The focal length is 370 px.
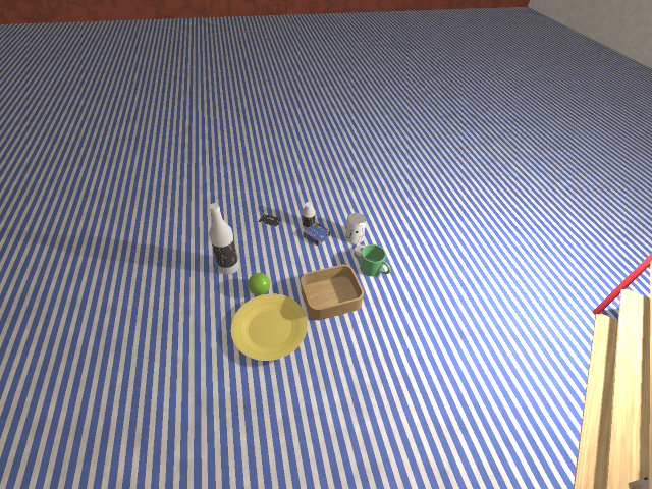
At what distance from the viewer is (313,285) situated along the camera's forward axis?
1.343 meters

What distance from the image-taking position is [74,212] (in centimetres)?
156.6

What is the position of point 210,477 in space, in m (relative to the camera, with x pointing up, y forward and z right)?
(-0.584, 0.929, -0.290)

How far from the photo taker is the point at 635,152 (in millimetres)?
2044

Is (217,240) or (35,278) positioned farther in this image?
(35,278)

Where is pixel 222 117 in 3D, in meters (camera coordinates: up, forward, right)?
(0.735, 2.148, -0.599)

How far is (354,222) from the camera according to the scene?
1422 millimetres

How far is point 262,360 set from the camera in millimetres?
1120

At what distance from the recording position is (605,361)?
1.175 meters

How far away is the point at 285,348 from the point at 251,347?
0.109 metres

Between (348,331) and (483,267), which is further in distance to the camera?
(483,267)

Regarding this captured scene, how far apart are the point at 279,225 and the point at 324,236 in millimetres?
206

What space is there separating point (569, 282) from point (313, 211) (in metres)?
1.013

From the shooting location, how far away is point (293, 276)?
137.2cm

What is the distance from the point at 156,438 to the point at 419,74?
2.653 meters

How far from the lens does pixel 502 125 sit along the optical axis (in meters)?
2.195

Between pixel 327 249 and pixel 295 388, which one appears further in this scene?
pixel 327 249

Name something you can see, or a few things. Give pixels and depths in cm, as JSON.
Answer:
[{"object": "box", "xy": [316, 233], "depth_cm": 148.5}, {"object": "bottle", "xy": [223, 242], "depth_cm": 124.7}, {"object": "mug", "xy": [374, 256], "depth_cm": 142.4}, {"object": "plate", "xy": [269, 327], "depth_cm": 121.9}]
